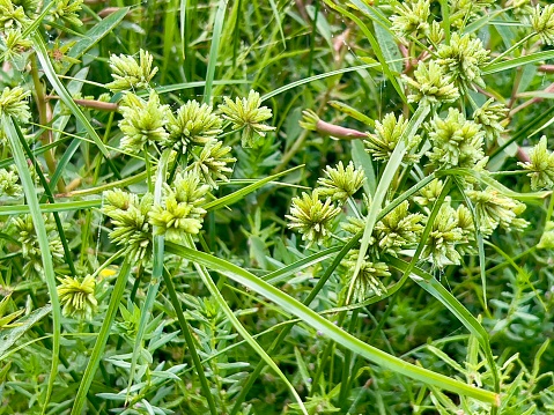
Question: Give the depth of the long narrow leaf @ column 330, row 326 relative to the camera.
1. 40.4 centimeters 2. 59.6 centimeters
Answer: 1

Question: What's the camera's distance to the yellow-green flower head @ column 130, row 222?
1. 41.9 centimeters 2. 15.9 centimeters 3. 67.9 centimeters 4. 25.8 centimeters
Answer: 1

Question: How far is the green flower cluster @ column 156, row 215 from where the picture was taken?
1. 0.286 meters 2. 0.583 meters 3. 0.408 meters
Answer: 3

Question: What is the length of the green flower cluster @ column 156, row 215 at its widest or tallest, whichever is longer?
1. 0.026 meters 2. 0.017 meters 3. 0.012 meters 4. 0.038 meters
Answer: 4

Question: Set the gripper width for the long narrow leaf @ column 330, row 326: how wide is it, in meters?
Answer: 0.004 meters

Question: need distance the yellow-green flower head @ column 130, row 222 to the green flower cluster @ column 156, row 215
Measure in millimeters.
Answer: 15 millimeters

